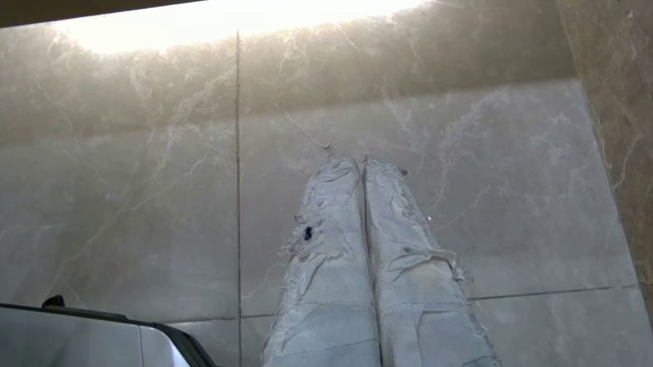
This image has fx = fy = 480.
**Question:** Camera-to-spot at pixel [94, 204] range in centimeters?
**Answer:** 78.9 cm

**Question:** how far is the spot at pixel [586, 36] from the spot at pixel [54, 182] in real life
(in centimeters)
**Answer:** 89.5 cm

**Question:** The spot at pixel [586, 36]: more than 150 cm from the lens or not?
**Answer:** no

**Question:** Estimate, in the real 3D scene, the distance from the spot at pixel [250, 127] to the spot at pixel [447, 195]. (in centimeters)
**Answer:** 33.8 cm

